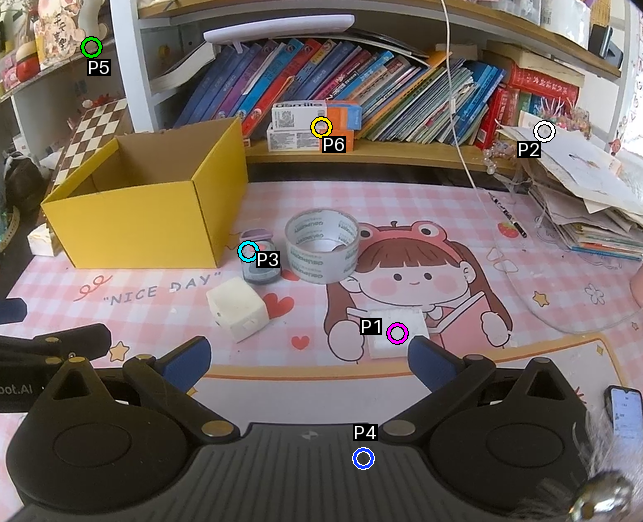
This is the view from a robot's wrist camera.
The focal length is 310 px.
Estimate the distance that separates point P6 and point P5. approx 46.1 cm
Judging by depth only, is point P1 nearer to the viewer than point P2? Yes
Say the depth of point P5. Looks like 32.9 cm.
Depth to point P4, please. Point P4 sits about 4.7 cm away.
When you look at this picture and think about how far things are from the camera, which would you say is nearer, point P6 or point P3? Point P3, I think.
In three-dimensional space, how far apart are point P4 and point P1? They're about 21.8 cm apart.
